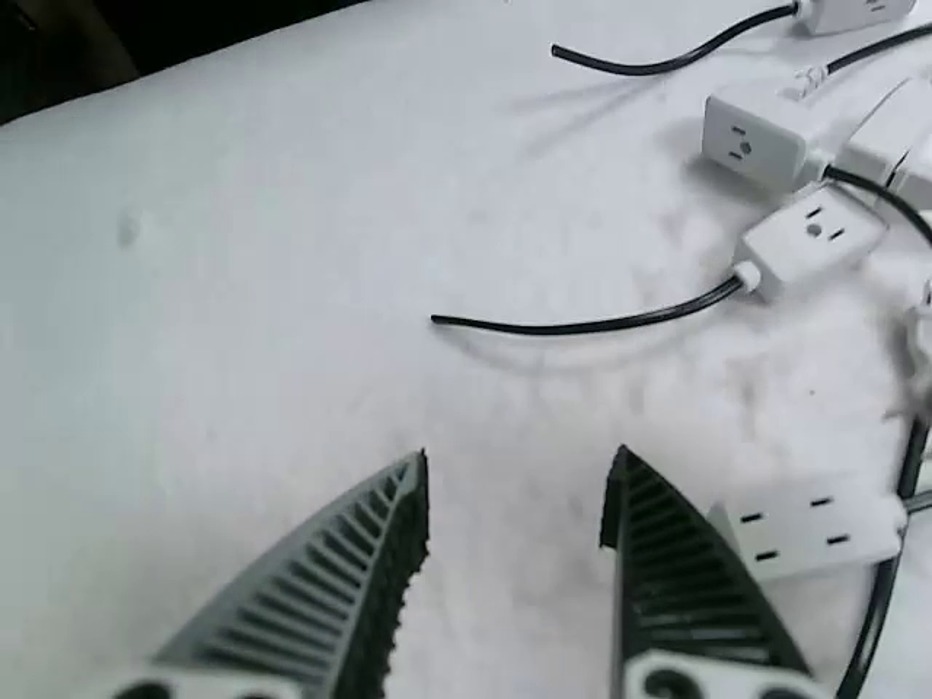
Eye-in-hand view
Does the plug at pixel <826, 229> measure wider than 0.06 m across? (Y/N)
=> N.
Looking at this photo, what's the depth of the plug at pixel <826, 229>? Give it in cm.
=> 22.8
